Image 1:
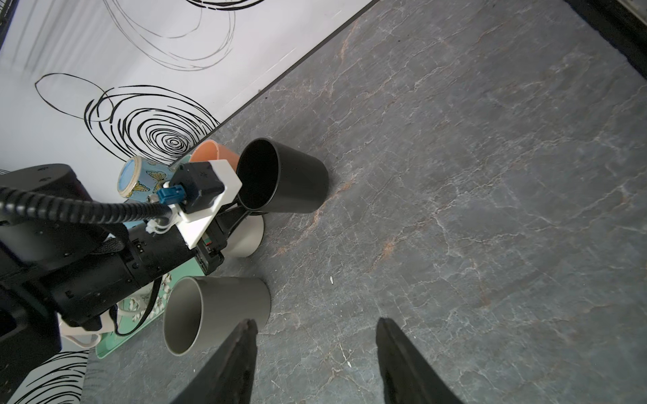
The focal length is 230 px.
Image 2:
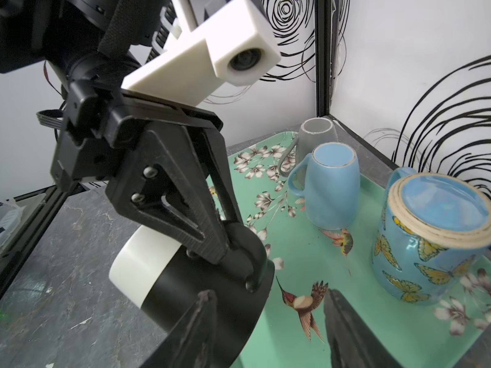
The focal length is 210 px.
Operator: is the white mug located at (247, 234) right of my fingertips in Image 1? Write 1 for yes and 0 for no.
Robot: 0
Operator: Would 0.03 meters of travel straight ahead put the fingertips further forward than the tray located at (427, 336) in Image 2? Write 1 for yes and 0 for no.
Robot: 0
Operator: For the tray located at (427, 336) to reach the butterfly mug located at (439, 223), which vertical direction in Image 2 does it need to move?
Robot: up
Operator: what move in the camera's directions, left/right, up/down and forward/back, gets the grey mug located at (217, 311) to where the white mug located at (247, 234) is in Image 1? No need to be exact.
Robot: 0.01 meters to the right / 0.07 meters up / 0.09 meters forward
